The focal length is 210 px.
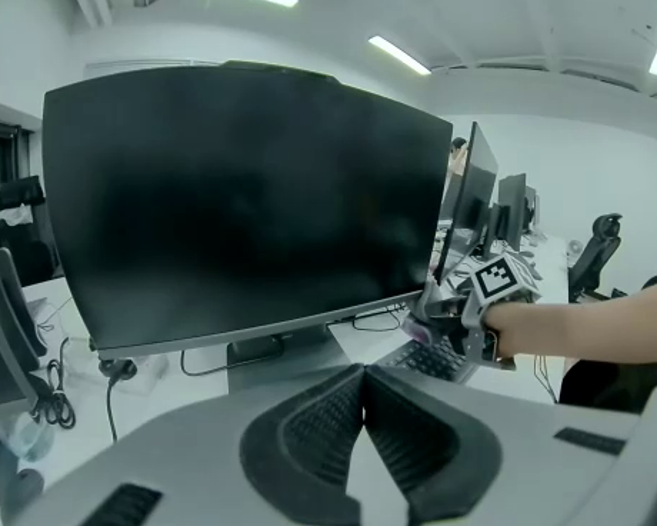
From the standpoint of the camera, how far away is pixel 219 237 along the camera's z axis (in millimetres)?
232

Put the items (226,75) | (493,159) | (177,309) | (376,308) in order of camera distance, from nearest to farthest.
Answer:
(226,75) < (177,309) < (376,308) < (493,159)

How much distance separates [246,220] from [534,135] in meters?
4.311

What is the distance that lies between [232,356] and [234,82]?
0.421m

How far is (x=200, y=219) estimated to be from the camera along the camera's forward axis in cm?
21.8

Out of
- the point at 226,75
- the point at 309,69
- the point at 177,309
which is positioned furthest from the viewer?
the point at 309,69

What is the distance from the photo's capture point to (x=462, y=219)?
43.2 centimetres

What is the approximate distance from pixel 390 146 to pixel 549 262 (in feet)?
4.885

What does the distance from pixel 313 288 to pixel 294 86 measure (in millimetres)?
250

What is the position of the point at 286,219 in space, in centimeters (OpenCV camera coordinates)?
(-5.0, -5.1, 25.3)

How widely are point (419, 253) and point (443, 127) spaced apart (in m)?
0.217

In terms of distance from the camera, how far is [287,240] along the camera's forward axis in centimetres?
26.3

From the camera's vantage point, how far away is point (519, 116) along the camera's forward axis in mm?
2279

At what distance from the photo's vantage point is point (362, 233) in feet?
0.979

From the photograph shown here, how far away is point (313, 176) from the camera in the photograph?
0.245 metres

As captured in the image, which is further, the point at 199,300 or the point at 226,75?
the point at 199,300

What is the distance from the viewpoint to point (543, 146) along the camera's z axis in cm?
211.5

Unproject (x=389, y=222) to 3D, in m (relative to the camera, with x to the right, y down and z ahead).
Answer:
(0.090, -0.061, 0.308)

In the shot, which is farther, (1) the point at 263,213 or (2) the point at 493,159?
(2) the point at 493,159

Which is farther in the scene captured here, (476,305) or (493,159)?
(493,159)

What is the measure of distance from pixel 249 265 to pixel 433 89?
510.3 cm

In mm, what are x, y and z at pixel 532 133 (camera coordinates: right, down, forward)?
(3159, -2096, 2198)

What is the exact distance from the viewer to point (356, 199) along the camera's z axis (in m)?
0.275
